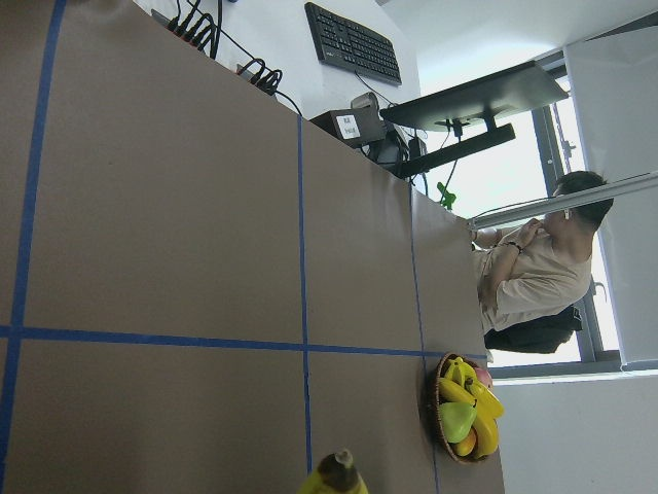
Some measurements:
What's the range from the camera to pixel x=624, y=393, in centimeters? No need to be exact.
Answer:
212 cm.
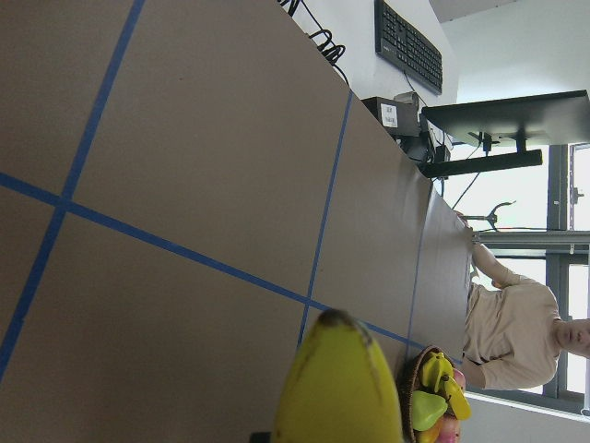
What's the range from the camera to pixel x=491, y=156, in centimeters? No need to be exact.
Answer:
112 cm.
